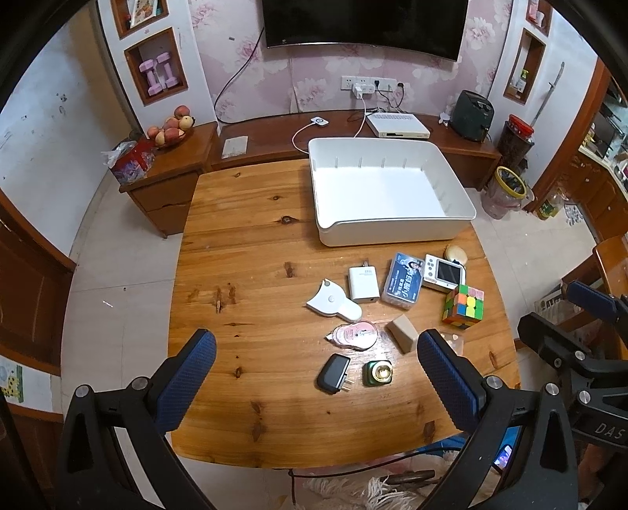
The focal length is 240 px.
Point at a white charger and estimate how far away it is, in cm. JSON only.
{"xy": [363, 285], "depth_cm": 37.6}
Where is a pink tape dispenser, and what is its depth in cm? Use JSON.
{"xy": [355, 334], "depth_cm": 34.8}
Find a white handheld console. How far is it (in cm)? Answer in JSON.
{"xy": [444, 273], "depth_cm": 38.4}
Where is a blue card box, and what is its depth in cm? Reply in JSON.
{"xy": [404, 281], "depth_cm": 37.0}
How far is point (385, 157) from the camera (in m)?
0.519
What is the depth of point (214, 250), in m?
0.441
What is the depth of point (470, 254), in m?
0.430
